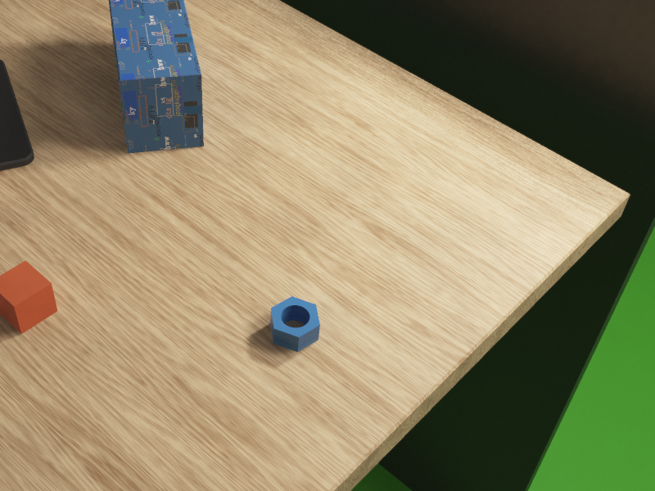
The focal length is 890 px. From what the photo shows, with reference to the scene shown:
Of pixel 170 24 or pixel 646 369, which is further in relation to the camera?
pixel 646 369

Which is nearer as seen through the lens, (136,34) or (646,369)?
(136,34)

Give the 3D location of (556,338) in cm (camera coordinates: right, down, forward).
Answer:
(26.8, 10.9, 104.2)

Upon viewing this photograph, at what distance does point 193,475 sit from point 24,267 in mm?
192

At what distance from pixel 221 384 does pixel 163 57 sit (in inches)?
11.10

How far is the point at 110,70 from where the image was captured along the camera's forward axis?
2.720ft

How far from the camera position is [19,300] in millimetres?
594

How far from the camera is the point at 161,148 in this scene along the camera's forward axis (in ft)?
2.473

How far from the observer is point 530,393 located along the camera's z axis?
3.695 feet

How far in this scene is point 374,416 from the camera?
58.7 cm

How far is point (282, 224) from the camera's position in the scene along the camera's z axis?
705mm

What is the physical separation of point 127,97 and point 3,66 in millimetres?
173

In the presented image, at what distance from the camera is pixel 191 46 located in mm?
735

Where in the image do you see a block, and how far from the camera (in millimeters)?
[25, 297], 597 millimeters

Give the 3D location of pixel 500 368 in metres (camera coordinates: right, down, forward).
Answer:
(0.222, 0.158, 1.141)

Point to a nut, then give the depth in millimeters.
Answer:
(294, 335), 608 millimeters

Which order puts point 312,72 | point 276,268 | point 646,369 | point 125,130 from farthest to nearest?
point 646,369 → point 312,72 → point 125,130 → point 276,268

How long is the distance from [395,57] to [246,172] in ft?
1.033

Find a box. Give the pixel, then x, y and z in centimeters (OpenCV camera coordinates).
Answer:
(157, 74), at (-13.4, -13.5, 70.4)

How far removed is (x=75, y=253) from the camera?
0.667m
